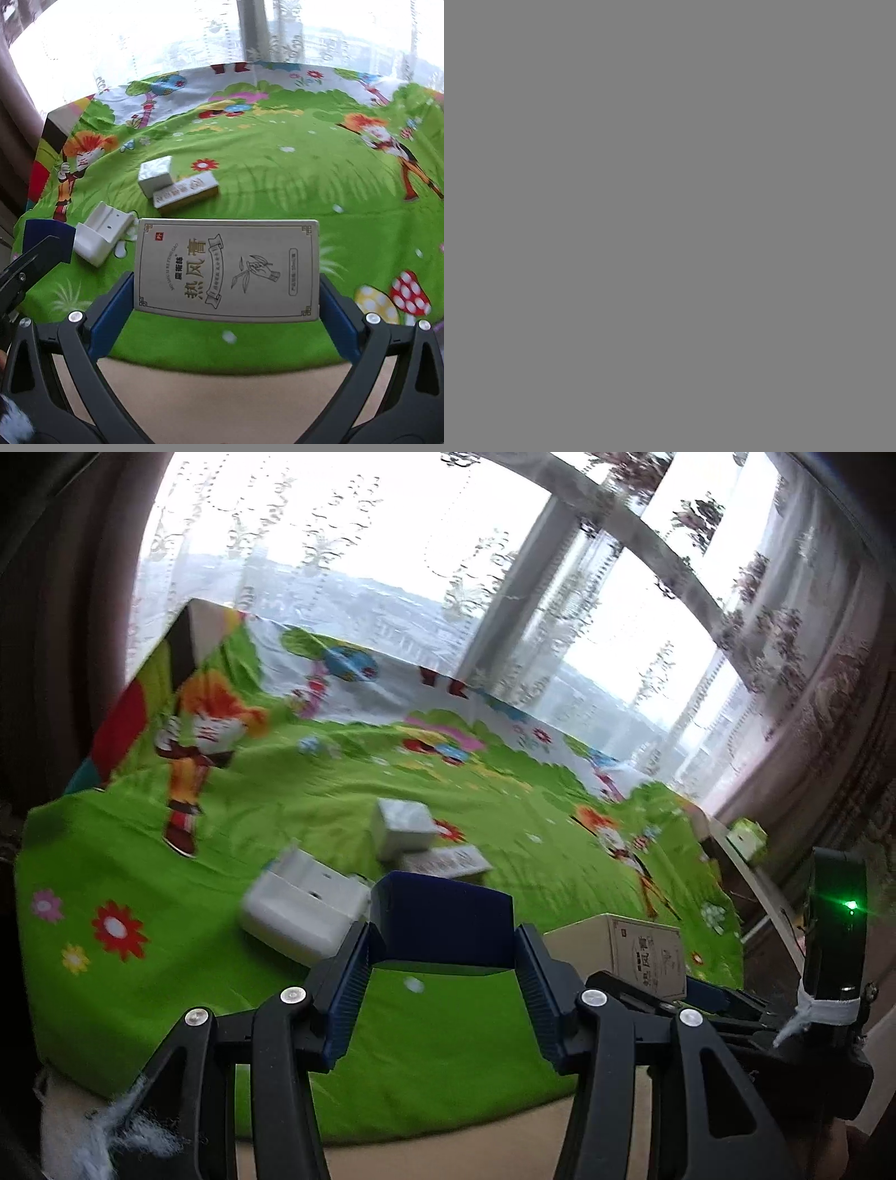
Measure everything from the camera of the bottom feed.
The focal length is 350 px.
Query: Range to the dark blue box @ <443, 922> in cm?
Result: 10.3
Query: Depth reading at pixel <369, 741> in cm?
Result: 40.5
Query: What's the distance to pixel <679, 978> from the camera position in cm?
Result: 16.9
